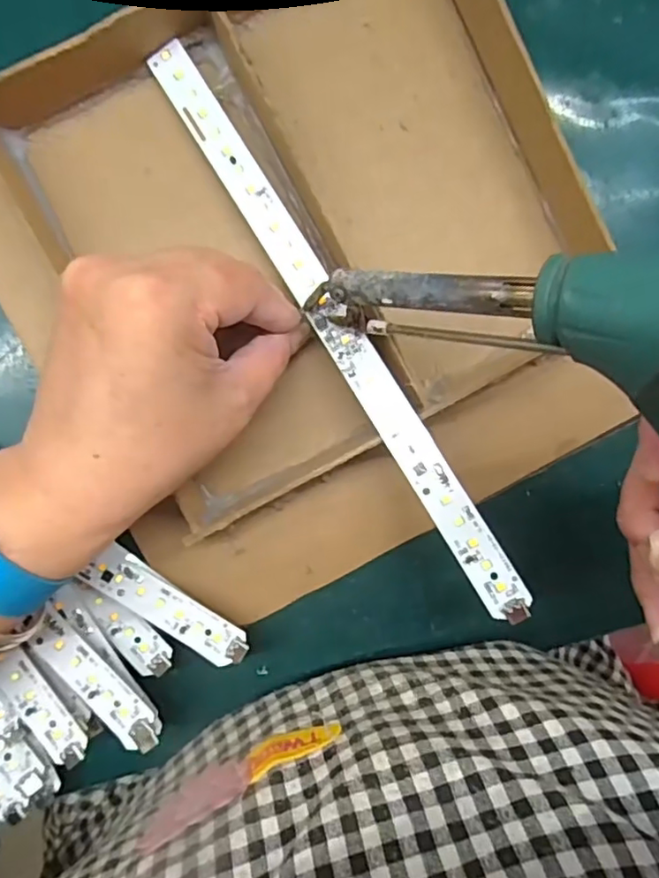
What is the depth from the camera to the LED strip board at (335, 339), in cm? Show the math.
Opposite edges: (161, 47), (519, 622)
True size across the line of sight ~ 29.0 cm
Apparent size = sqrt((519 - 161)**2 + (622 - 47)**2) = 677 px
Focal length ~ 590 px
Distance = focal length * true size / apparent size = 590 * 29.0 / 677 = 25.3 cm
